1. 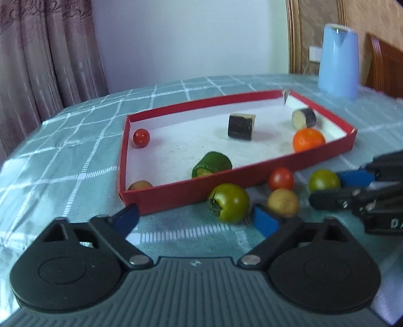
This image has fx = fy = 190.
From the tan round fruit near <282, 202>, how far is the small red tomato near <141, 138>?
20.9cm
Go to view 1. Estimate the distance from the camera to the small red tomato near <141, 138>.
26.7cm
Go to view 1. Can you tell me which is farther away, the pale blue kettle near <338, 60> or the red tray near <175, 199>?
the pale blue kettle
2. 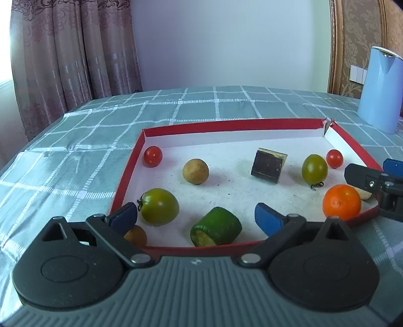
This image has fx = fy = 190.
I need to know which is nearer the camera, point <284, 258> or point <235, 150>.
point <284, 258>
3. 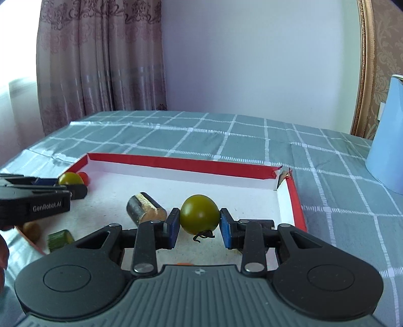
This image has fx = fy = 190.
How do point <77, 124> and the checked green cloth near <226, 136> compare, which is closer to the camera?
the checked green cloth near <226, 136>
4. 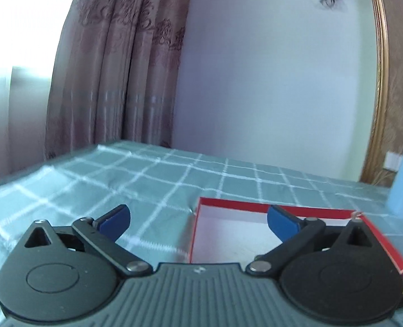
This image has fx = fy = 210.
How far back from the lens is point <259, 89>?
116.3cm
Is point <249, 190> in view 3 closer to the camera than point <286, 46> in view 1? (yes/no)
yes
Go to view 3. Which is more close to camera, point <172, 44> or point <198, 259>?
point <198, 259>
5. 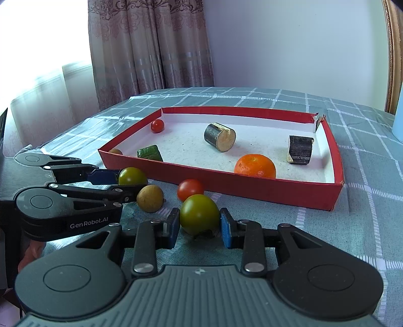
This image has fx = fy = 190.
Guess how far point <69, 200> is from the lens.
11.8cm
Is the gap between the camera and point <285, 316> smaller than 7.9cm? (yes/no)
yes
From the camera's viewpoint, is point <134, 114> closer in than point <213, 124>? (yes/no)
no
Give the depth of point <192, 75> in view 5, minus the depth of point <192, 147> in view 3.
91.4cm
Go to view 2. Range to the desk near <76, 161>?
28.0cm
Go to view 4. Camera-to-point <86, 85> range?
79.7cm
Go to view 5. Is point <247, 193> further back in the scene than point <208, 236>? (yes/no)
yes
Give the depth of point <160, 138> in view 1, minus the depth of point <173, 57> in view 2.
-82.0cm
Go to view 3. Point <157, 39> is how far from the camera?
110.6cm
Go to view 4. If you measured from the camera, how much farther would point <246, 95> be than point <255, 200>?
76.6cm
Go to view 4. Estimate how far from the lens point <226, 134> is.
131.0cm
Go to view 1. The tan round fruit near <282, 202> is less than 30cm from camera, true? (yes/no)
yes
